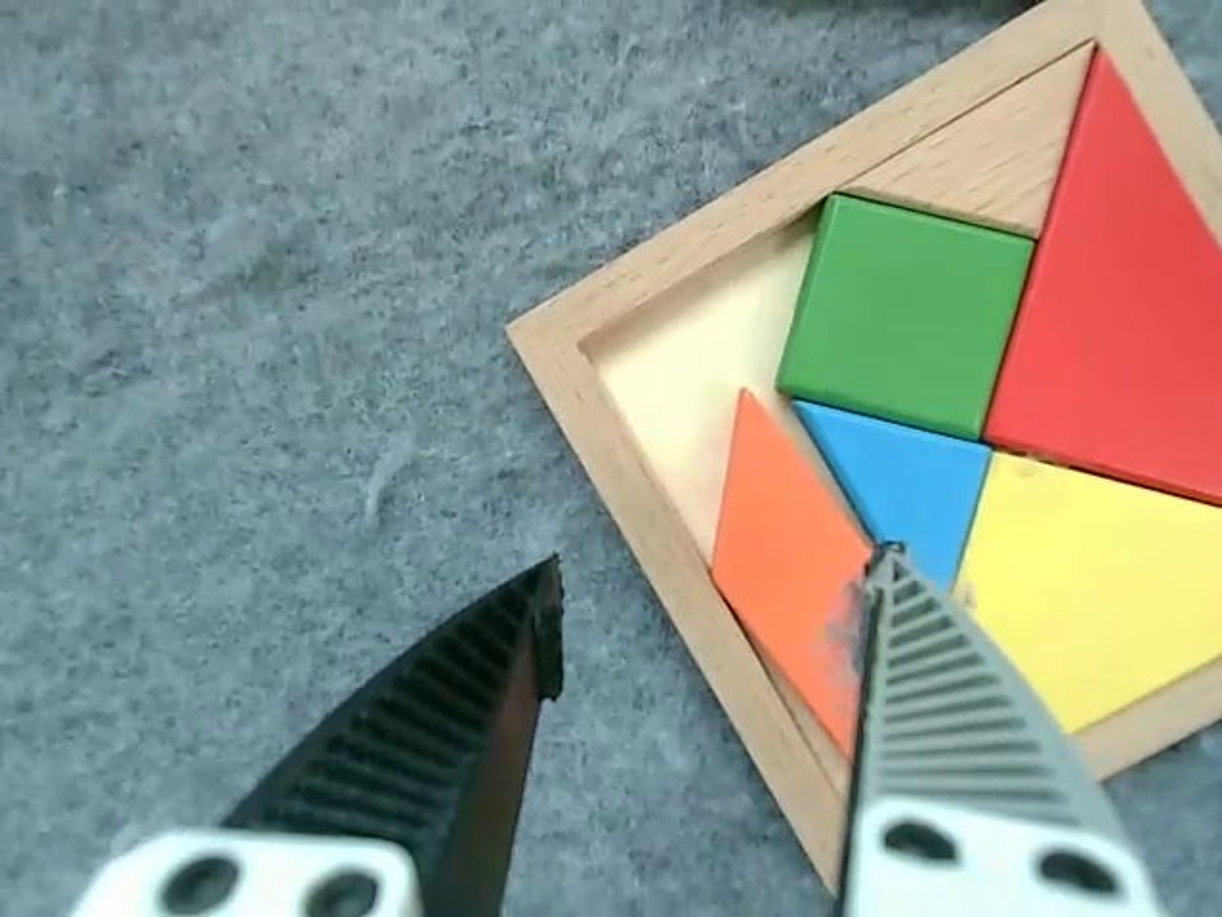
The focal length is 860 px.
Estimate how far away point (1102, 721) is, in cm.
14.7
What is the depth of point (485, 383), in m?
0.163
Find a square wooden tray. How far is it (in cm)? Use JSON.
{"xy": [638, 358], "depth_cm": 15.8}
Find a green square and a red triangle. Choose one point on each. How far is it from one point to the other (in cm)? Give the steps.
Green square: pixel (909, 295), depth ≈ 14.6 cm
Red triangle: pixel (1110, 383), depth ≈ 14.5 cm
Gap in the image plane ≈ 3.6 cm
Depth gap = 14.6 − 14.5 = 0.1 cm
Distance = √(gap in the image plane² + depth gap²) = √(3.6² + 0.1²) = 3.6 cm
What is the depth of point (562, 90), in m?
0.161
